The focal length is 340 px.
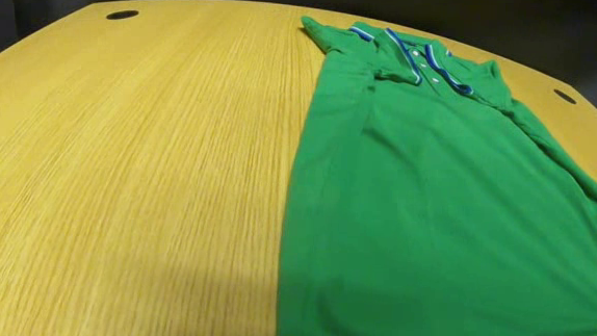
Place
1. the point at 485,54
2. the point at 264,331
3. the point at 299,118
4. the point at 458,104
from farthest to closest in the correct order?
the point at 485,54
the point at 458,104
the point at 299,118
the point at 264,331

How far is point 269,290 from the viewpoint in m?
0.142

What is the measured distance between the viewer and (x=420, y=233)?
18.2 cm

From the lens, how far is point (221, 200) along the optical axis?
0.176 metres

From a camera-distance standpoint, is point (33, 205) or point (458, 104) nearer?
point (33, 205)

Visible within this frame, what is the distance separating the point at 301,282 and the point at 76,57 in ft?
1.183

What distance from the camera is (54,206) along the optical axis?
15.2cm

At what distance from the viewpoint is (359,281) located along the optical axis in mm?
153

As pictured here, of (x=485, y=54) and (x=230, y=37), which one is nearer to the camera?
(x=230, y=37)

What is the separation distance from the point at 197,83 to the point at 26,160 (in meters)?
0.152

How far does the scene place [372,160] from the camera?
0.221 meters

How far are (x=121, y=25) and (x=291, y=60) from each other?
270 mm

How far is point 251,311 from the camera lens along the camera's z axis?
13.3 cm

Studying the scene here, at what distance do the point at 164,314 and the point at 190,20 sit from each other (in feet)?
1.418

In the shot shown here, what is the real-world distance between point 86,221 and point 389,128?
0.221 m

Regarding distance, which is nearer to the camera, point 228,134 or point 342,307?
point 342,307

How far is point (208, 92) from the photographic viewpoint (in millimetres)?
259

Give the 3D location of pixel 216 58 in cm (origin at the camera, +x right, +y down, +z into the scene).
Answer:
(-7.9, -12.6, 31.0)

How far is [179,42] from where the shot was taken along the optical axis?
33.9 cm

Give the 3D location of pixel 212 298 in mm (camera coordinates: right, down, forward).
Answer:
(-39, 64, 134)

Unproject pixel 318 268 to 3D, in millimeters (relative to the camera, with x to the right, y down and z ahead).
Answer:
(10, 56, 156)

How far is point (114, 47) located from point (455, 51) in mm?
533

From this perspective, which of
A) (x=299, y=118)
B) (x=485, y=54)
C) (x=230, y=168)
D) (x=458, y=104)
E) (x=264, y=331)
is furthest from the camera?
(x=485, y=54)
